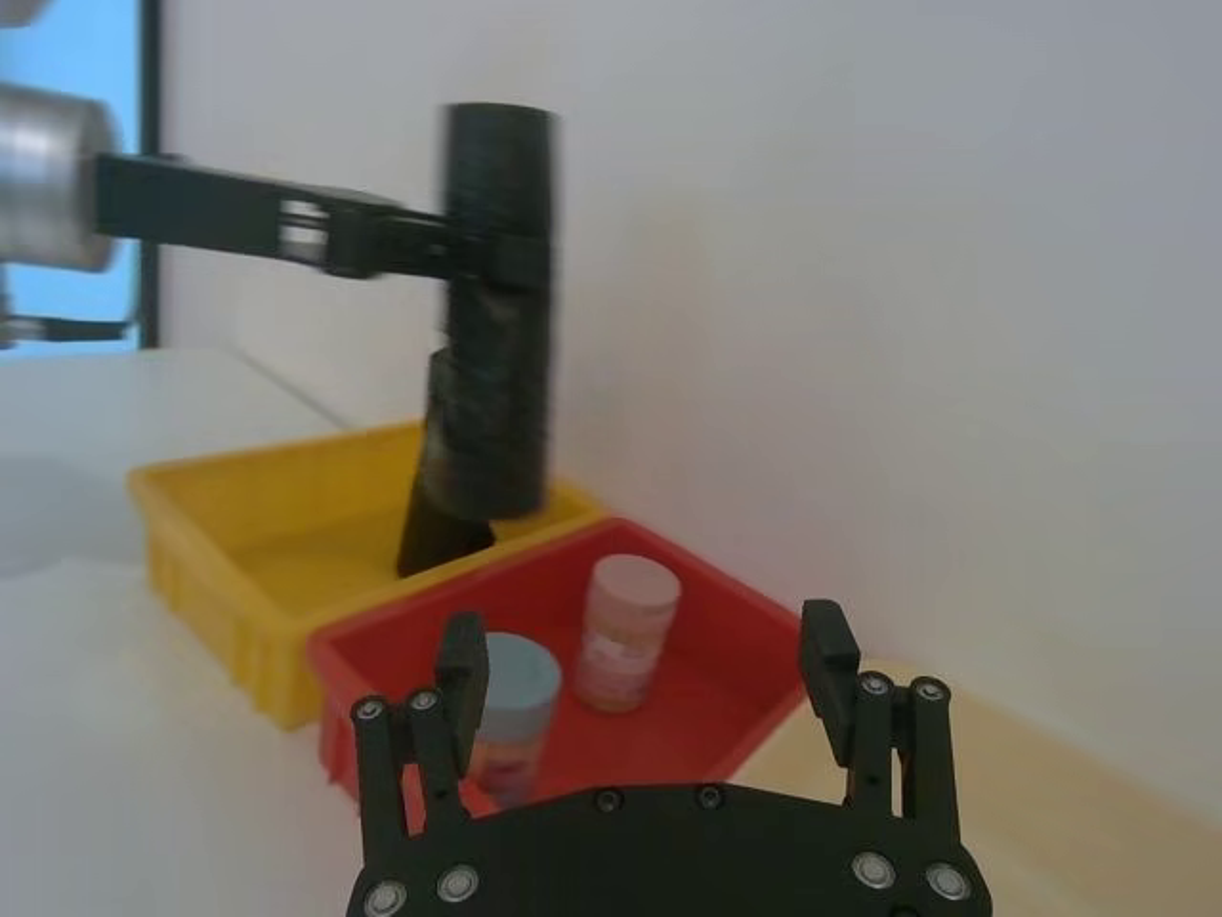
**Report the longest visible dimension of the small jar at (634, 591). Give it in centimeters. Return JSON.**
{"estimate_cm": 9.0}

**Does the small jar at (634, 591) stretch wider than 2 cm? Return JSON.**
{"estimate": true}

**What's the depth of the small jar at (634, 591) in this frame? Give it in centimeters. Return JSON.**
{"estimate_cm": 41.5}

